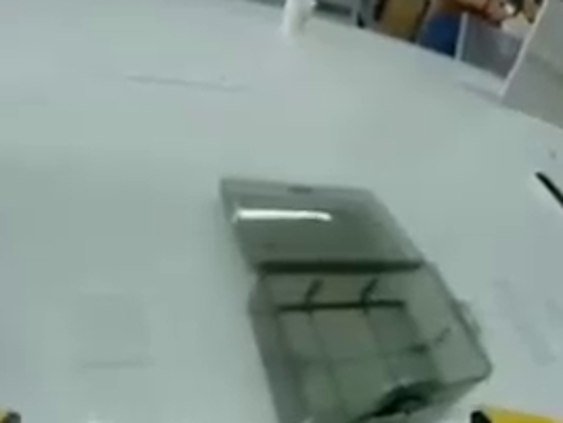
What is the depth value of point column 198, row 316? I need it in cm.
31.4 centimeters
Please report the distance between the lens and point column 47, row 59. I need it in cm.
54.7 centimeters
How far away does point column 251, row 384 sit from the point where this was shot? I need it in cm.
28.4 centimeters
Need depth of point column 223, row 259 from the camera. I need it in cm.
36.5 centimeters
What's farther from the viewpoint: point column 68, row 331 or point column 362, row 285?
Point column 362, row 285
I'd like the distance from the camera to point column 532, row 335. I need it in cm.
41.6 centimeters
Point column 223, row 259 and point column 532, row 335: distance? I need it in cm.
33.8 centimeters
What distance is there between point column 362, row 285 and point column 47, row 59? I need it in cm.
51.8 centimeters
